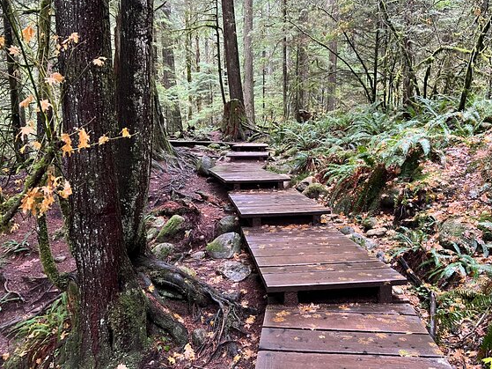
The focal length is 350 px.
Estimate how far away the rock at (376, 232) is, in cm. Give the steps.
Edge pixels: (365, 233), (387, 231)
Physical size ≈ 33.2 cm
Apparent size = √((387 − 365)² + (233 − 231)²) = 22 px
Distance = focal length × physical size ÷ apparent size = 350 × 33.2 ÷ 22 = 528.2 cm
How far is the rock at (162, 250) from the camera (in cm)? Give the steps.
Edge pixels: (156, 258), (170, 243)
Physical size ≈ 30.1 cm
Apparent size = √((170 − 156)² + (258 − 243)²) = 21 px
Distance = focal length × physical size ÷ apparent size = 350 × 30.1 ÷ 21 = 501.7 cm
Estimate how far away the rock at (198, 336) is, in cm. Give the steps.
Edge pixels: (199, 327), (199, 346)
Physical size ≈ 18.6 cm
Apparent size = 346 − 327 = 19 px
Distance = focal length × physical size ÷ apparent size = 350 × 18.6 ÷ 19 = 342.6 cm
